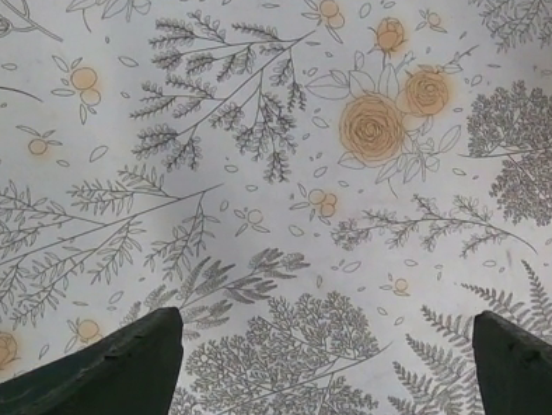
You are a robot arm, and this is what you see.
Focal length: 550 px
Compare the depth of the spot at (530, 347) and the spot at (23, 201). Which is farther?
The spot at (23, 201).
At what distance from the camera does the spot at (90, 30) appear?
30.2 cm.
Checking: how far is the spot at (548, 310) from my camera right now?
32.7 cm.
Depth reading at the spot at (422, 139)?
32.2 cm.
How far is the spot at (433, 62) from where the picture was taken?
32.5 cm.
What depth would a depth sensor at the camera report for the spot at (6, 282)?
29.0 cm.
